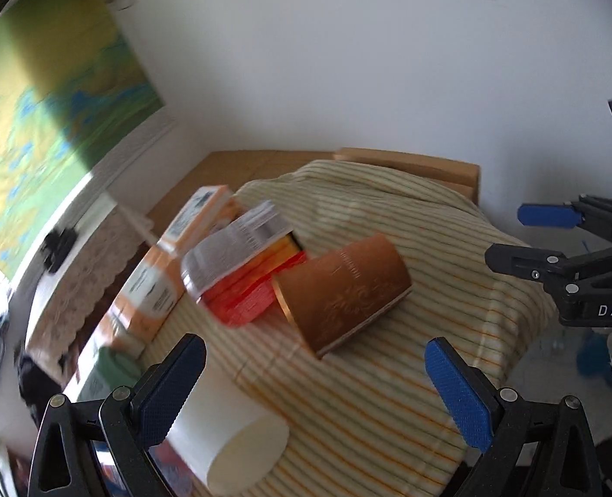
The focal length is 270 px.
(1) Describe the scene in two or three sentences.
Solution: A table covered with a striped cloth holds a brown cup and a white cup, both lying on their sides, along with some colourful packaging. Black gripper fingers with blue pads reach in from the bottom of the view. Behind the table is a plain pale wall, with a bright green and yellow area at the upper left.
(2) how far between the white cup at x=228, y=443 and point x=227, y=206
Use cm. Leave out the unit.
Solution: 29.6
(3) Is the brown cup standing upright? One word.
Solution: No
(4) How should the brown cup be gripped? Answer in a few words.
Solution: Gently, around its sides.
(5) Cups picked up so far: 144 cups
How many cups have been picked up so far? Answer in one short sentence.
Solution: So far, 144 cups have been picked up.
